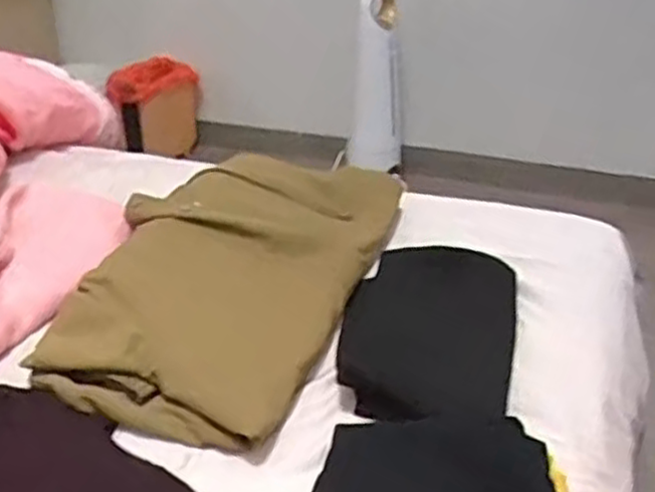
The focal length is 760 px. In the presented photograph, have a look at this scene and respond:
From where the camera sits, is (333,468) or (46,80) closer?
(333,468)

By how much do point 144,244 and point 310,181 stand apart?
25.1cm

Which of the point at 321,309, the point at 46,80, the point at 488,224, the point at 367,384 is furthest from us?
the point at 46,80

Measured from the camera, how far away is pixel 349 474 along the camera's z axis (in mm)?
619

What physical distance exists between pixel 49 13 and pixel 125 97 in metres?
0.37

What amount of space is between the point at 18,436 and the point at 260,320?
260 millimetres

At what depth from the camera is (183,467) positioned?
0.68 m

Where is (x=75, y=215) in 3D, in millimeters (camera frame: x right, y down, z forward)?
(-331, -40, 984)

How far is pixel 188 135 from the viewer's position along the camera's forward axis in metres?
2.39

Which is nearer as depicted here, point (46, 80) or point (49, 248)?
point (49, 248)

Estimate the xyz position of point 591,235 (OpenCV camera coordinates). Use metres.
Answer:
(0.360, -0.014, 1.042)

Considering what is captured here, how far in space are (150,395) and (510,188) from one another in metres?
1.95

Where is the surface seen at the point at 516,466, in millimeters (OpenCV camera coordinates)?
(148, 173, 594)

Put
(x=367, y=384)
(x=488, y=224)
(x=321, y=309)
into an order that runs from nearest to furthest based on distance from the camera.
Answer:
(x=367, y=384)
(x=321, y=309)
(x=488, y=224)

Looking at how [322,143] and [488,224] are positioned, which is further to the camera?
[322,143]

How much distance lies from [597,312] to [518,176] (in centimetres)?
155.0

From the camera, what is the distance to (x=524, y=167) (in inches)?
91.57

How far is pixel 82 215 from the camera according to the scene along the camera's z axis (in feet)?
3.22

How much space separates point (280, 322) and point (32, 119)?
0.59 meters

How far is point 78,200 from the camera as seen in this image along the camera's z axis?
100.7cm

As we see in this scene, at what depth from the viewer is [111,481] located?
2.119 feet

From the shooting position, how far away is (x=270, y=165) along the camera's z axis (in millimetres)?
1017

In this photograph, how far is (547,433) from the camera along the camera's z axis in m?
0.70
